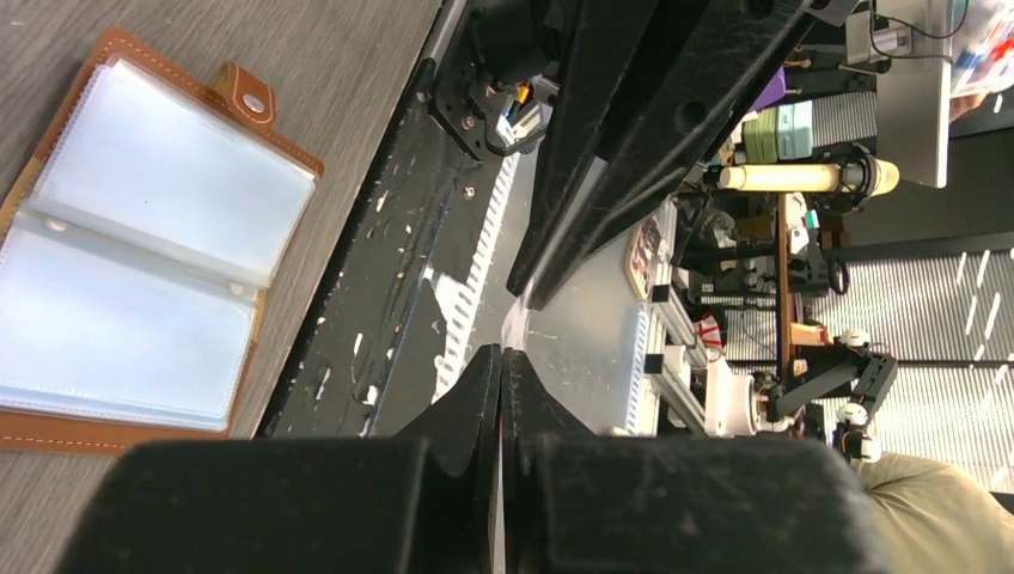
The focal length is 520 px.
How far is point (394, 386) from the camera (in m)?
0.332
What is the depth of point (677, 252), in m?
0.882
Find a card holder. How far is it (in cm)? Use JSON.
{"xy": [153, 208], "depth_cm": 20.8}
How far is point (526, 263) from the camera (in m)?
0.178
